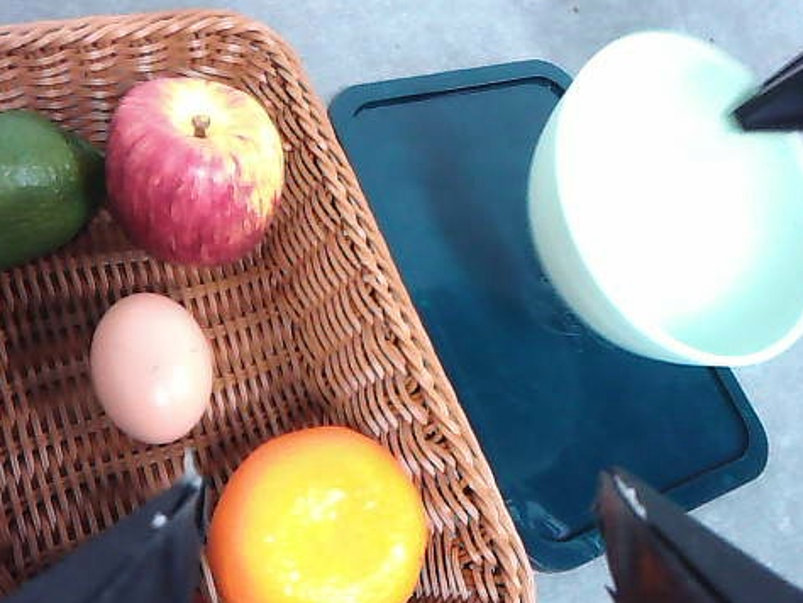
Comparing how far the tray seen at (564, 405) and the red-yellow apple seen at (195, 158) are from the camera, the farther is the tray.
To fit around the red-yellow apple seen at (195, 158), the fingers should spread seven centimetres.
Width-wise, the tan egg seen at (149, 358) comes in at four centimetres.
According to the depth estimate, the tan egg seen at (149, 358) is twenty-nine centimetres from the camera.
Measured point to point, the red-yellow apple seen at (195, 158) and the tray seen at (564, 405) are twenty-two centimetres apart.
